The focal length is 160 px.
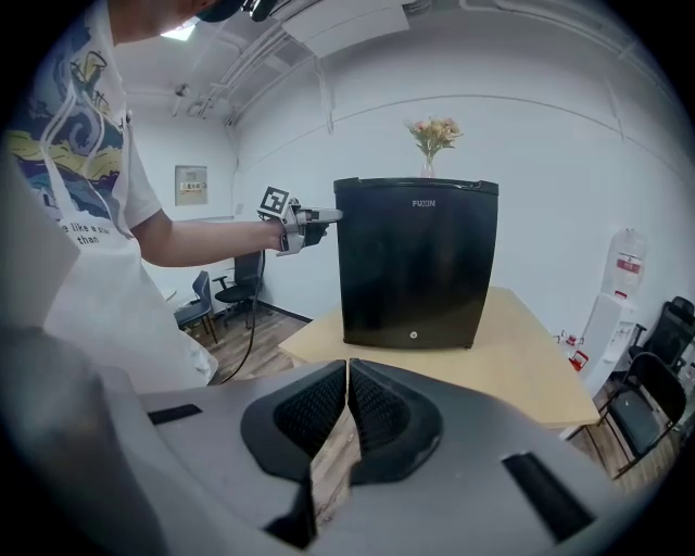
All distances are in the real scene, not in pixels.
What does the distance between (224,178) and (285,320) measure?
2.299m

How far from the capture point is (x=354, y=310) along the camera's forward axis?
47.0 cm

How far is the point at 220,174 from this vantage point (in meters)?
1.815

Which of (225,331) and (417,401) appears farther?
(225,331)

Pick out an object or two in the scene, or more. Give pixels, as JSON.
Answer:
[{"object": "desk", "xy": [522, 358]}]

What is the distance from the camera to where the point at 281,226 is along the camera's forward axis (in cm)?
35.0

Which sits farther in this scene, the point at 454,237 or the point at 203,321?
the point at 203,321

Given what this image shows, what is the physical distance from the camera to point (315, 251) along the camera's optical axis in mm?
1639

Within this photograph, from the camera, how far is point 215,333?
1.695 meters

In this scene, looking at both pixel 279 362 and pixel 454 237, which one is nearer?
pixel 454 237

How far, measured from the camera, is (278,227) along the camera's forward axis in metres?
0.350

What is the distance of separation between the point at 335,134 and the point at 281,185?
799 millimetres

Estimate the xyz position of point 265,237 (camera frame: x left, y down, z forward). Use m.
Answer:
(0.191, -0.096, 0.349)

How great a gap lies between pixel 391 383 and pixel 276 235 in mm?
375

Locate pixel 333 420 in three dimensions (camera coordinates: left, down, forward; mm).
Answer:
(10, 91, 86)

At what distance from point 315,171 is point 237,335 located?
2.038 m

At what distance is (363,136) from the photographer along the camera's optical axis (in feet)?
3.574

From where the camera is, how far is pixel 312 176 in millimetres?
1412
